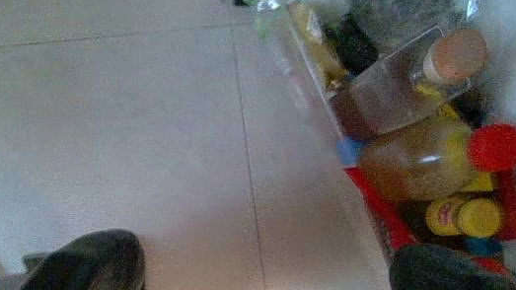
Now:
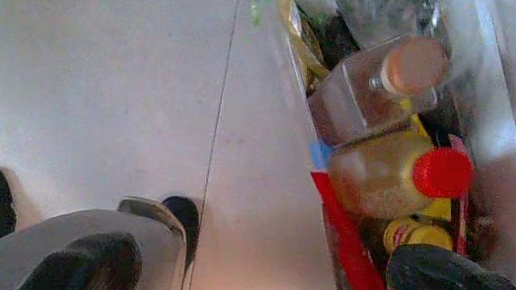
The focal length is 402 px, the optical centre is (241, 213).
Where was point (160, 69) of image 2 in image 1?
[180, 113]
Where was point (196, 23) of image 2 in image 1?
[201, 61]
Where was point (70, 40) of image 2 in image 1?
[88, 113]
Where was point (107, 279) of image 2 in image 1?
on the gripper
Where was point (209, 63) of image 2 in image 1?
[224, 94]
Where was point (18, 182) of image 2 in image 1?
hidden
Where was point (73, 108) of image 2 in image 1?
[109, 174]
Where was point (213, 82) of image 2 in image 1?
[232, 110]
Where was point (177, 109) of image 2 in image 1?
[207, 145]
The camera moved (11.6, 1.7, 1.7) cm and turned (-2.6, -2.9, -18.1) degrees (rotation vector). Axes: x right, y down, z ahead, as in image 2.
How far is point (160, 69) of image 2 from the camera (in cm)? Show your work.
Same point in image 1: (180, 113)
Lens distortion: small
Corrected for the turn = (180, 113) rotated by (2.6, 2.9, 18.1) degrees = (237, 83)
Parallax in x = 237 − 160 = 77 px
Pixels from centre = 237 − 241 = -4 px
Depth = (focal length × move right − pixels from centre × move ahead) ÷ parallax = (402 × 11.6 − (-4) × 1.7) ÷ 77 = (4663.2 − (-6.8)) ÷ 77 = 4670 ÷ 77 = 60.6 cm
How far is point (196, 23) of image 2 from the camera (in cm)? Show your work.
Same point in image 1: (201, 61)
Lens distortion: small
Corrected for the turn = (201, 61) rotated by (2.6, 2.9, 18.1) degrees = (273, 38)
Parallax in x = 273 − 196 = 77 px
Pixels from centre = 273 − 241 = 32 px
Depth = (focal length × move right − pixels from centre × move ahead) ÷ parallax = (402 × 11.6 − 32 × 1.7) ÷ 77 = (4663.2 − 54.4) ÷ 77 = 4608.8 ÷ 77 = 59.9 cm
